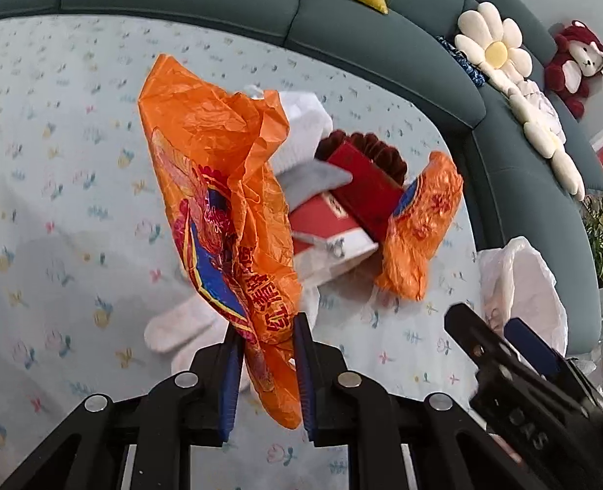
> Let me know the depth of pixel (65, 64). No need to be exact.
about 23 cm
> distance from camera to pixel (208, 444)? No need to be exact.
about 6 cm
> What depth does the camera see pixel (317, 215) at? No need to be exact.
about 22 cm
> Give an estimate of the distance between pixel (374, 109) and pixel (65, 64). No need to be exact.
about 42 cm
